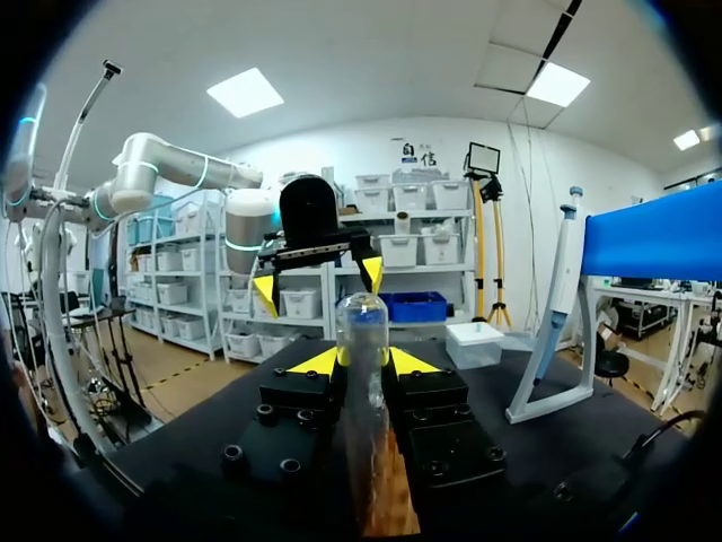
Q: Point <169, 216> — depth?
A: 259 centimetres
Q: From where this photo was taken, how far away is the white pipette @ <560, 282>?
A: 19 centimetres
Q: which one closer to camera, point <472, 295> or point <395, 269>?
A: point <395, 269>
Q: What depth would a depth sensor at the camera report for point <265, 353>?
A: 198 centimetres
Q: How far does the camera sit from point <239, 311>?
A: 208 centimetres
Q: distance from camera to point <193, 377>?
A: 157 centimetres
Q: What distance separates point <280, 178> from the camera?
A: 194 centimetres
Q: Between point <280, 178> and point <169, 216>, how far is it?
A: 223 centimetres
